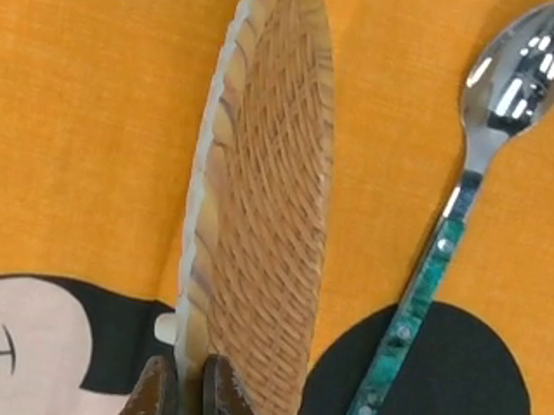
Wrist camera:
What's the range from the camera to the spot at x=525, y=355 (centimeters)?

Roughly 35.1 centimeters.

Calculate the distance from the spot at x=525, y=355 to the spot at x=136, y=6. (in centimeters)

roughly 25.1 centimeters

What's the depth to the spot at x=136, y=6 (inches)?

I'd say 11.2 inches.

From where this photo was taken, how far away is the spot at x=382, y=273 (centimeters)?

I'd estimate 32.9 centimeters.

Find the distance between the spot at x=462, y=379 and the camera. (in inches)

That's 13.7 inches.

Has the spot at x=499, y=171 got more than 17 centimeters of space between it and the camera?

Yes.

